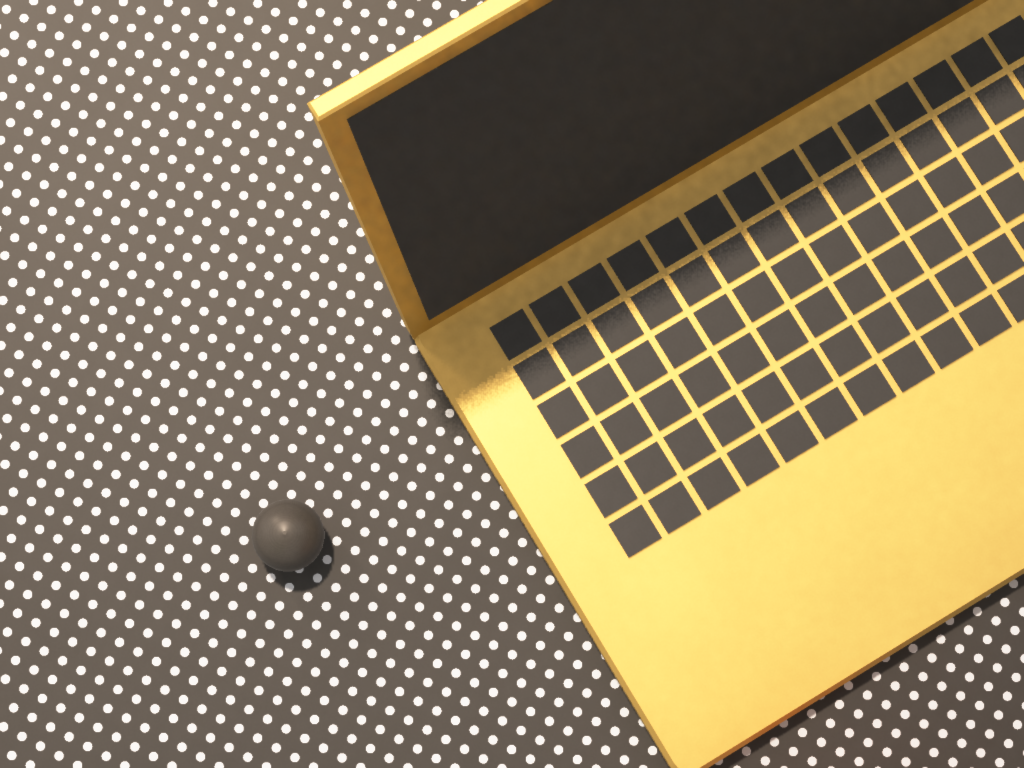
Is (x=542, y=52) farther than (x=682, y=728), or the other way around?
(x=682, y=728)

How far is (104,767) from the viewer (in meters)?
0.844

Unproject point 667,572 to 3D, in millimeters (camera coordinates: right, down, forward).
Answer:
(64, 77, 845)

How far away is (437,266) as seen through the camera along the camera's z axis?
812 mm

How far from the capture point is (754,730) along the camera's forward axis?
0.837 m

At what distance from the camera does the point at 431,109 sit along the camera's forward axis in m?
0.707

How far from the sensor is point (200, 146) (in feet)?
2.889

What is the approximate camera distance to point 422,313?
2.763 feet

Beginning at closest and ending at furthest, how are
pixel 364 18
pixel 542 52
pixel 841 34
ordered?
pixel 542 52, pixel 841 34, pixel 364 18

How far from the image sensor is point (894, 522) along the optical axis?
0.849 meters

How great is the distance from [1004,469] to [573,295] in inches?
7.55

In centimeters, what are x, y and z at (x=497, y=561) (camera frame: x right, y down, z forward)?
(-0.6, 7.4, 85.7)

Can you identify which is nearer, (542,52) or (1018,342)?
(542,52)

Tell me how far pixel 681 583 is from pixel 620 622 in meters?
0.030

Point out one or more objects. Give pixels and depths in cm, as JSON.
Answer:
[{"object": "ball", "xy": [288, 535], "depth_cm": 82.8}]

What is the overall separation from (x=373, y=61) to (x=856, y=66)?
8.06 inches

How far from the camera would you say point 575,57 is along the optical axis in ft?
2.395

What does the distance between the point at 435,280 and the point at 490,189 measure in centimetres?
5.7
